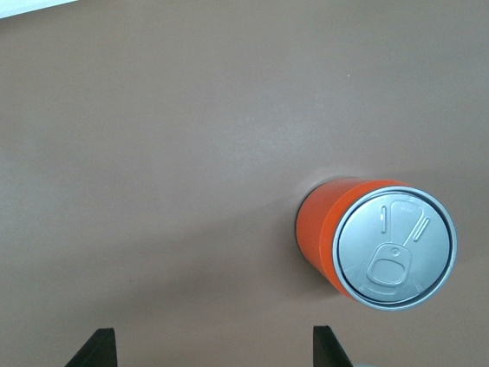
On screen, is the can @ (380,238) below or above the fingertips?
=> Above.
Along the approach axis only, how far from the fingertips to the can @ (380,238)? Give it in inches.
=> 10.7
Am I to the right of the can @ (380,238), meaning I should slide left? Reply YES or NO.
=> NO.
